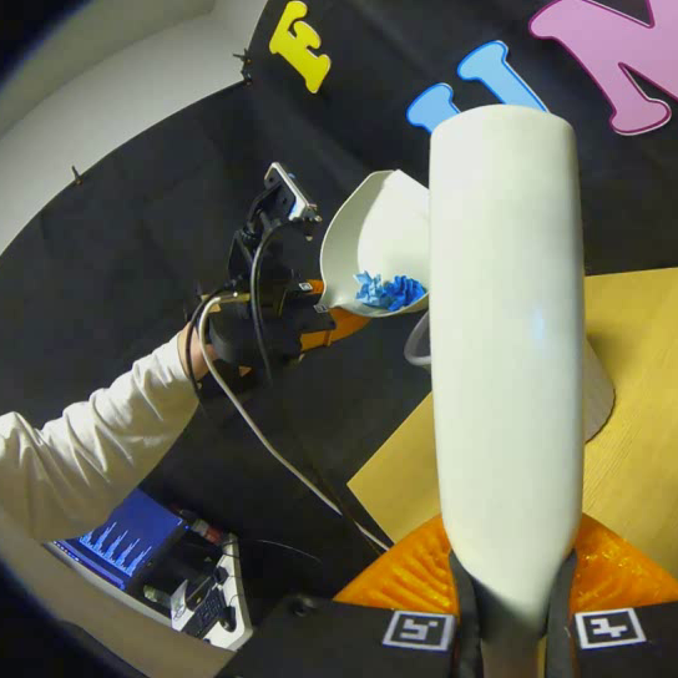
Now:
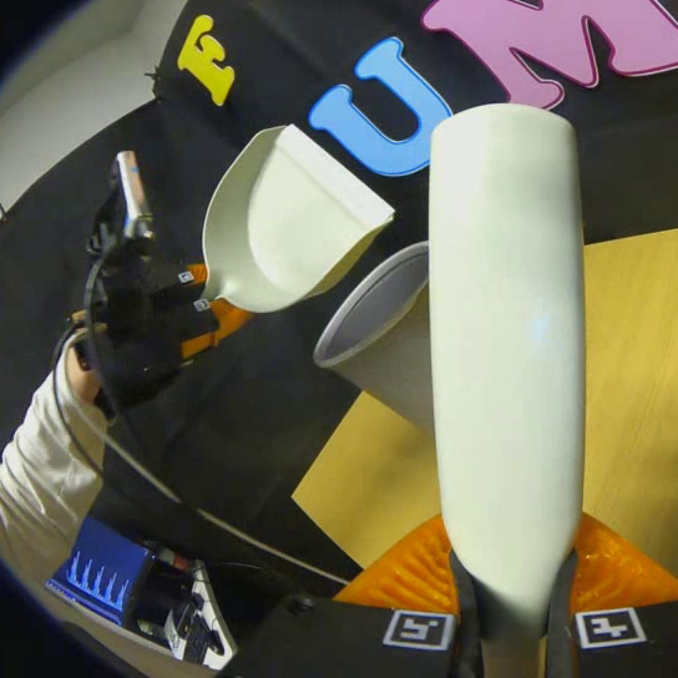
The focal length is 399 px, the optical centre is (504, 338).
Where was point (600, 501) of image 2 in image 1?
[670, 523]
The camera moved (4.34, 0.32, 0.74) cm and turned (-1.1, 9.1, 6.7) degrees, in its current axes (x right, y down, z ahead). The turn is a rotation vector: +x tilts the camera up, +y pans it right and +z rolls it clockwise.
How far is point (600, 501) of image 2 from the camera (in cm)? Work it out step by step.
In image 1: (670, 523)
Lens distortion: too large to triangulate
Depth ≈ 39.6 cm
